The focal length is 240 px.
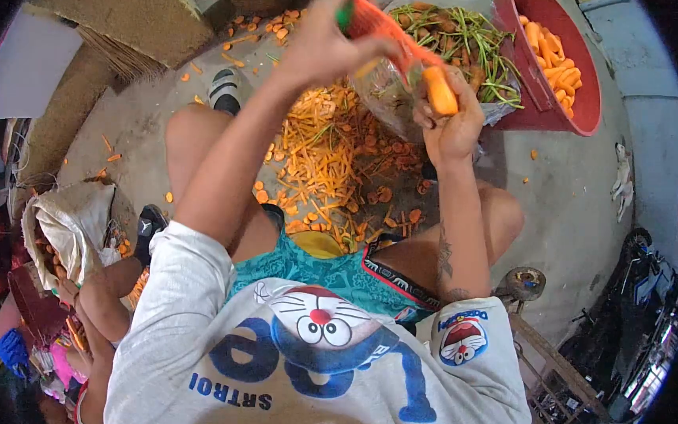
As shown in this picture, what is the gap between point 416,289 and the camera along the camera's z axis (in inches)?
16.08

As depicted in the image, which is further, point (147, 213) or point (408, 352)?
point (147, 213)

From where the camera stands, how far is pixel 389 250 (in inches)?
19.50

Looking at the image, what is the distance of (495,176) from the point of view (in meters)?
0.867

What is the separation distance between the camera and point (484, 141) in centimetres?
80.5

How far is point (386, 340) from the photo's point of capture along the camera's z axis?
24.1 cm

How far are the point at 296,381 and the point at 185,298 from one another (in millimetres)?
130

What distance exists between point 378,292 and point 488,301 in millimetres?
199

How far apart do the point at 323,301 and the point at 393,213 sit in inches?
24.68

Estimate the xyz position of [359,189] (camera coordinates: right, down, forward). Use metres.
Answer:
(0.071, -0.076, 0.830)

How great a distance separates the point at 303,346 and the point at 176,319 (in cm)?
13.1

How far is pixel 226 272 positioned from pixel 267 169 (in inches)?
22.28

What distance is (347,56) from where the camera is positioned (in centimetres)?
17.9

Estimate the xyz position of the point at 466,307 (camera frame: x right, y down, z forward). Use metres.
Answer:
(0.190, 0.140, 0.304)

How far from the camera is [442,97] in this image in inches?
9.21

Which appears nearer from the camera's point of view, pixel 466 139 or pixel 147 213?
pixel 466 139

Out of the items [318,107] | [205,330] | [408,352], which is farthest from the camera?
[318,107]

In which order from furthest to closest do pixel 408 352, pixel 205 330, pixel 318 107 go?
pixel 318 107 > pixel 408 352 > pixel 205 330

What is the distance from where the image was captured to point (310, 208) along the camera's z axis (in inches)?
32.45

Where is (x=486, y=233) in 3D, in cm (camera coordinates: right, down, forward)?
(24.6, 3.5, 35.1)

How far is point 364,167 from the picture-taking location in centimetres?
81.2

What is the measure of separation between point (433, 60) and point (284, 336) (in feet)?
1.106
